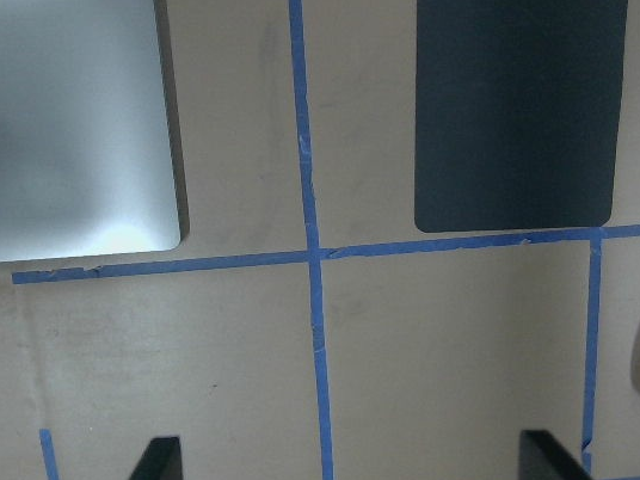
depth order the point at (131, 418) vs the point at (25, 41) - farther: the point at (131, 418)
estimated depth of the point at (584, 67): 44.1 centimetres
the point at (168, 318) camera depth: 46.5 centimetres
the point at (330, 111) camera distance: 43.7 centimetres
